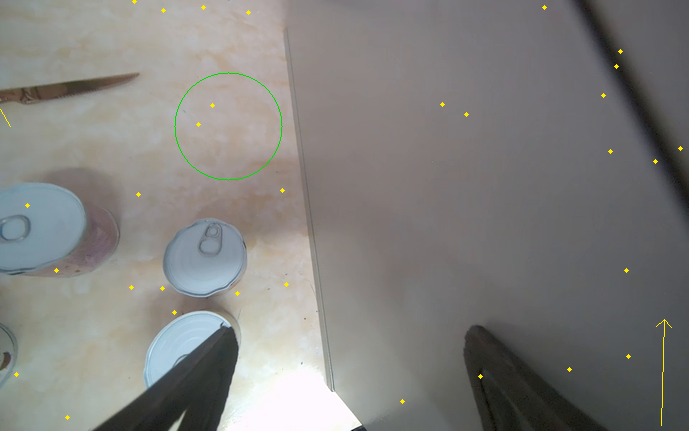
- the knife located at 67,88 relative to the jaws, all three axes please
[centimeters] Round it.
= left: 34, then up: 7, then forward: 27
